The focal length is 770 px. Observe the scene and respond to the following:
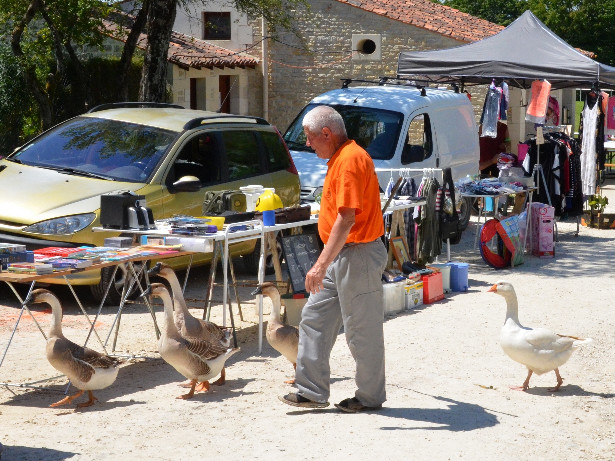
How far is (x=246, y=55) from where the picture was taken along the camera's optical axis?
24.0 metres

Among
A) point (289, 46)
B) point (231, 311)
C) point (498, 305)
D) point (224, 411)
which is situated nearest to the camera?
point (224, 411)

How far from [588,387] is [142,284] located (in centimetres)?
399

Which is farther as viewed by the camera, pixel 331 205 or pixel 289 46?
pixel 289 46

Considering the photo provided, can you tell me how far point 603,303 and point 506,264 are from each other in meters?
1.97

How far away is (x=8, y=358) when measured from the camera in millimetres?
6047

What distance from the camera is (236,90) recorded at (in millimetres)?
23750

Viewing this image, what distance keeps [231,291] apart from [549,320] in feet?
11.2

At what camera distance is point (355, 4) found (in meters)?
23.4

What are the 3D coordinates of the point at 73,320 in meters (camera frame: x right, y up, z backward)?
(-2.17, -0.83, -7.16)

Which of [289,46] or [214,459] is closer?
[214,459]

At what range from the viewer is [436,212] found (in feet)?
29.9

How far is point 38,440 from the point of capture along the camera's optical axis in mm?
4422

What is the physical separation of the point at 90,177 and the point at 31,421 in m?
3.41

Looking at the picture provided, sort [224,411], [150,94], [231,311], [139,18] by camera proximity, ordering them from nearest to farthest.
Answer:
1. [224,411]
2. [231,311]
3. [150,94]
4. [139,18]

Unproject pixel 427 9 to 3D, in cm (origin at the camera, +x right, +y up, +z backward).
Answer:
(400, 734, -2567)

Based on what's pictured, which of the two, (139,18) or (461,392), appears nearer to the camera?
(461,392)

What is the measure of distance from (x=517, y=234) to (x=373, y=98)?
2.93m

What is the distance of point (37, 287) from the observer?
770 cm

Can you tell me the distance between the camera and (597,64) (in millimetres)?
11750

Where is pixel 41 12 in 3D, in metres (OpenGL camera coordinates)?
(-5.40, 4.43, -15.70)

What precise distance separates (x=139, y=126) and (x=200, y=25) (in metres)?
17.0

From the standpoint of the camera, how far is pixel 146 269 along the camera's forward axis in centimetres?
668
